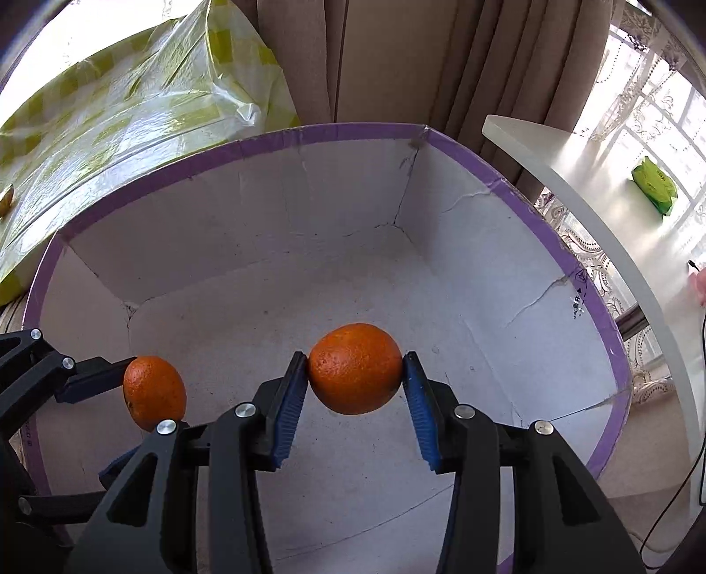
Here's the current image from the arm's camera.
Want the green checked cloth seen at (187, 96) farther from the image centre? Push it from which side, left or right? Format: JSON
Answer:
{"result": "right"}
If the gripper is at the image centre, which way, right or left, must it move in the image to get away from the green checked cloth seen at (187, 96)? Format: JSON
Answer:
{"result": "right"}
